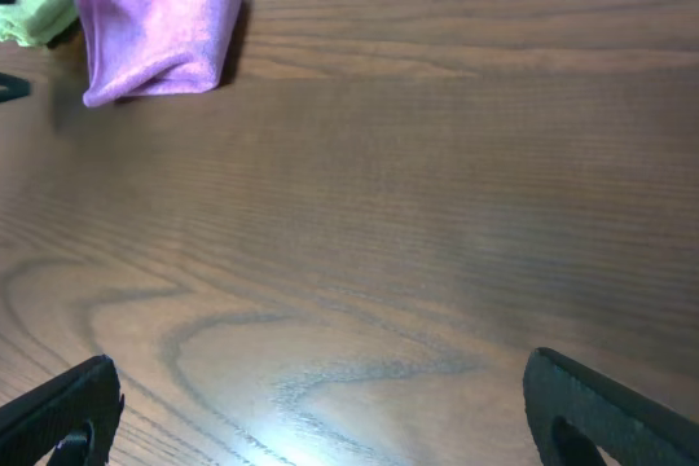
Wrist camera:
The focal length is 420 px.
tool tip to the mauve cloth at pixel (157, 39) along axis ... 31.7 cm
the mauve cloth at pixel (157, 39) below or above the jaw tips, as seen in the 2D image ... above
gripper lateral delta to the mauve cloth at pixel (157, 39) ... 13.5 cm left
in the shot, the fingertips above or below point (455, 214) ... below
